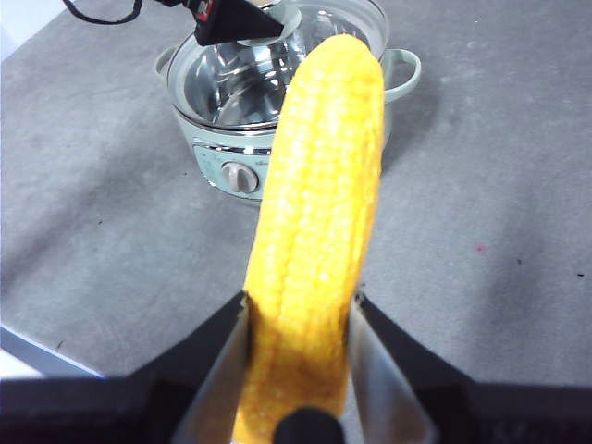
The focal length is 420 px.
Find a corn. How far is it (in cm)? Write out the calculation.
Pixel: (321, 185)
Edges: (256, 233), (365, 251)
Span in the image = sqrt((365 - 256)^2 + (251 - 233)^2) = 110 px
Real span ≈ 3.2 cm
Distance = focal length * real span / span in the image = 420 * 3.2 / 110 = 12.2 cm
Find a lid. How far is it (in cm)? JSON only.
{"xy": [228, 87], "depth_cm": 51.2}
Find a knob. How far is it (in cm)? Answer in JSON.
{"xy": [239, 176], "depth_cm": 41.2}
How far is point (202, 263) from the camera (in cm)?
47.2
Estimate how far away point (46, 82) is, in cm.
74.4
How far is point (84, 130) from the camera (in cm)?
64.4
